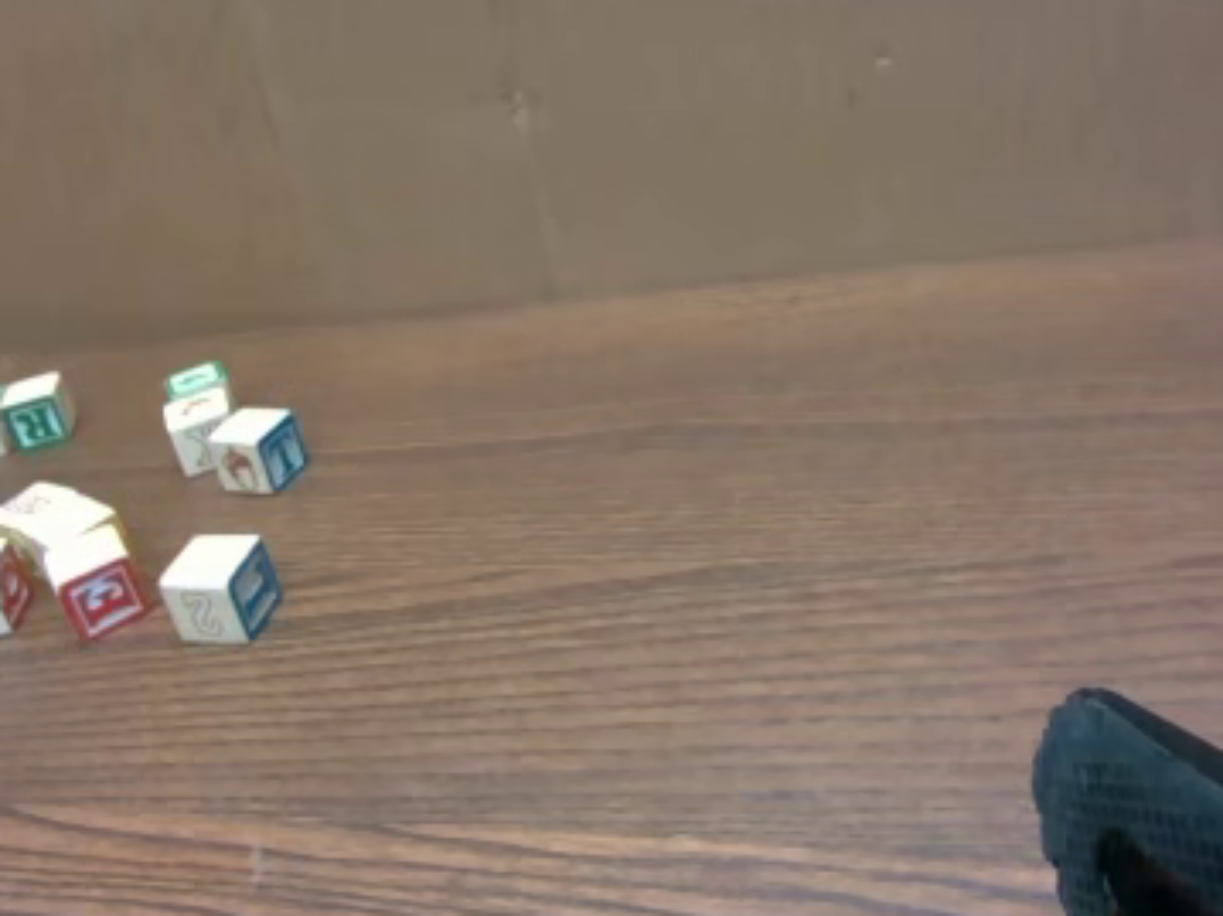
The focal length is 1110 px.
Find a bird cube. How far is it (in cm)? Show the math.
Pixel: (223, 594)
Edges: (161, 589), (281, 589)
Span in the image = 281 − 161 = 120 px
True span ≈ 4.5 cm
Depth = focal length × true span / span in the image = 1110 × 4.5 / 120 = 41.6 cm
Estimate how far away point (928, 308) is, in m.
0.552
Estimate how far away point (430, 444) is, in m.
0.535
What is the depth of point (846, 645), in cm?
35.6
